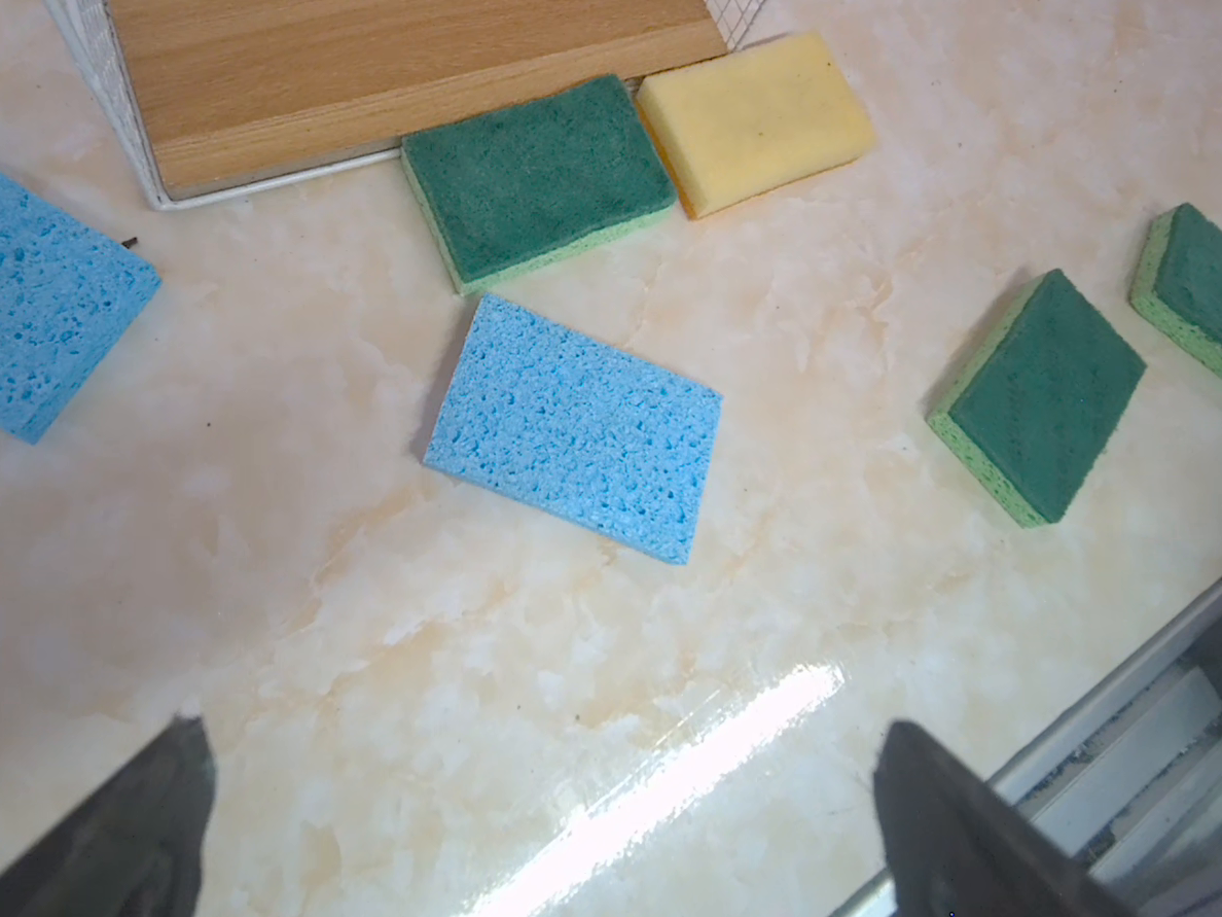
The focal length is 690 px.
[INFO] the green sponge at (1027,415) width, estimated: 7.7 centimeters
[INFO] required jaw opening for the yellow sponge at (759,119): 7.1 centimeters
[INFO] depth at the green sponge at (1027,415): 34.2 centimeters
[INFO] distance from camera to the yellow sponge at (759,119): 35.7 centimeters
